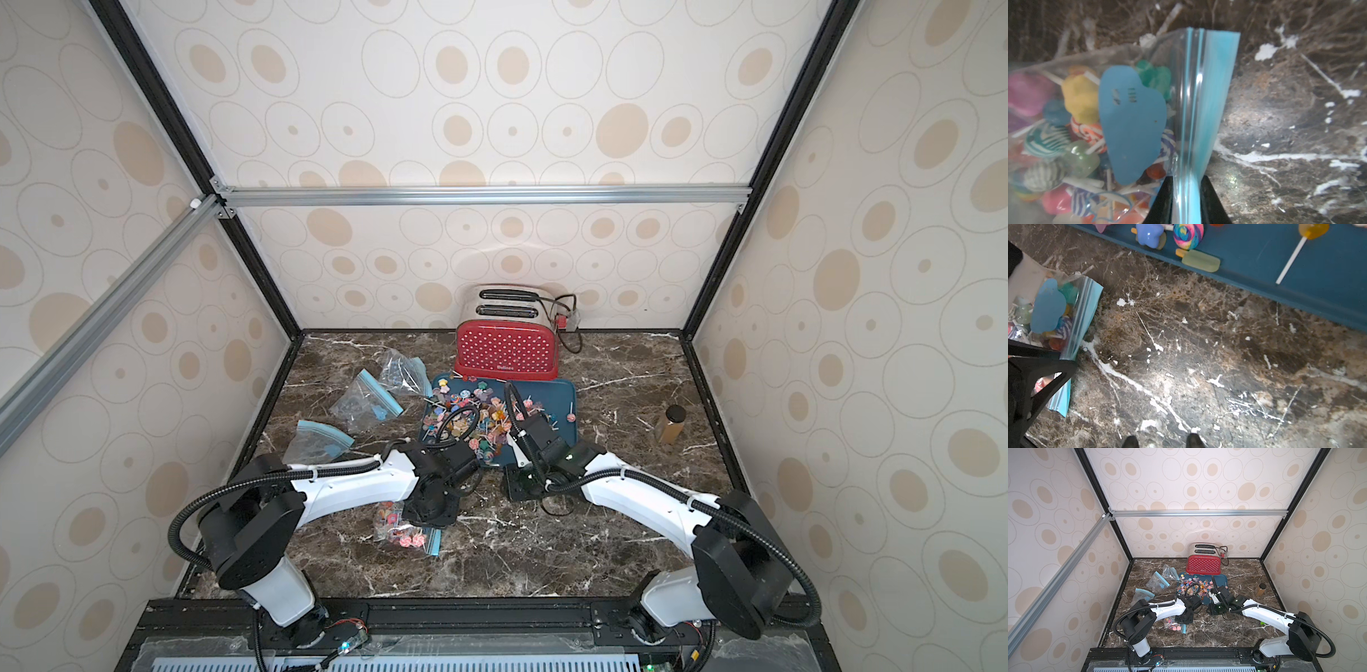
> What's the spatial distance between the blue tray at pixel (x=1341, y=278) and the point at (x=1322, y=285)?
10 millimetres
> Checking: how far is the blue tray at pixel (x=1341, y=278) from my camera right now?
135 millimetres
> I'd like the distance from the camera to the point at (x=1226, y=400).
169 millimetres
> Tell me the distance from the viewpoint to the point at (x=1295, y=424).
157 millimetres
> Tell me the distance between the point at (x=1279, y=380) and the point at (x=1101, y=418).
179 millimetres
